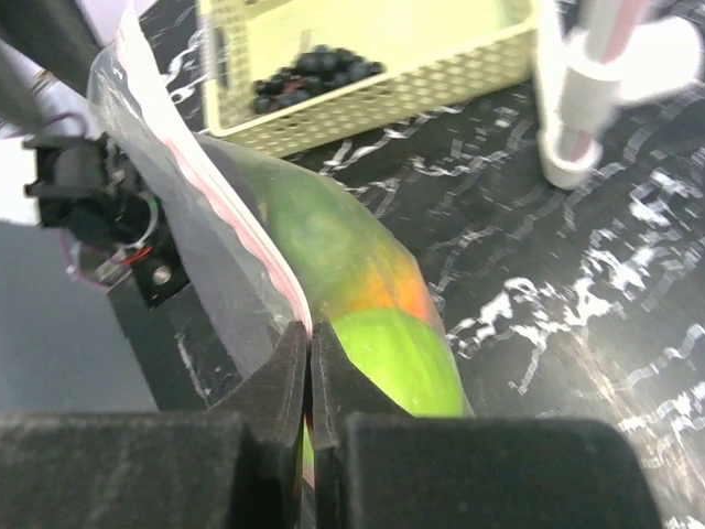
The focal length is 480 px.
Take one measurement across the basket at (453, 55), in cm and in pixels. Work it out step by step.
Actual size ~ 29.1 cm
Opposite edges: (207, 78), (527, 78)
Size in pixels = 527 - 207 = 320 px
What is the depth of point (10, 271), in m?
0.62
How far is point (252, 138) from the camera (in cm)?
45.3
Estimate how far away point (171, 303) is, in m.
0.52
